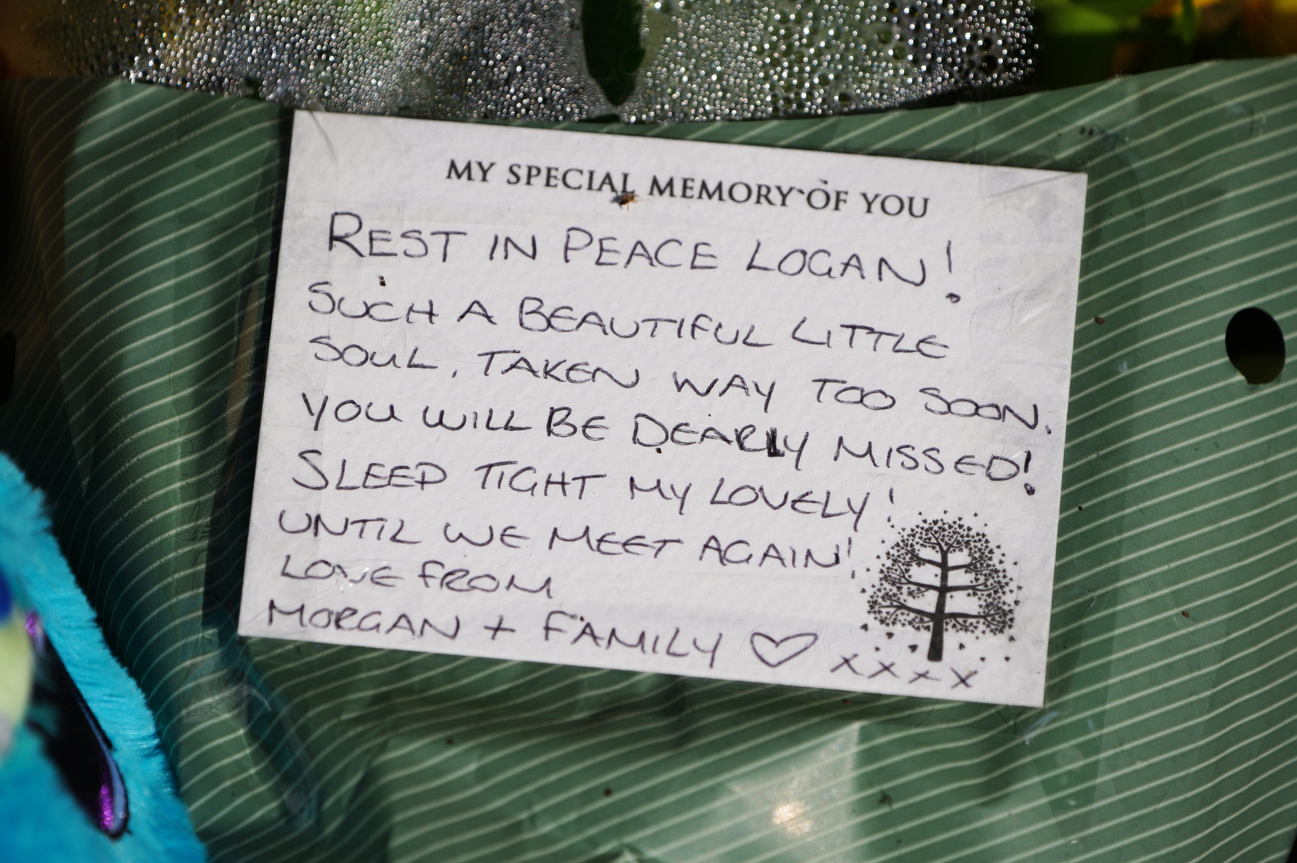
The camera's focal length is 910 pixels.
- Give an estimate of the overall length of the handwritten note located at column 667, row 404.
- Around 10.4 cm
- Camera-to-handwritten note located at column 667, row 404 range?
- Around 12.0 cm
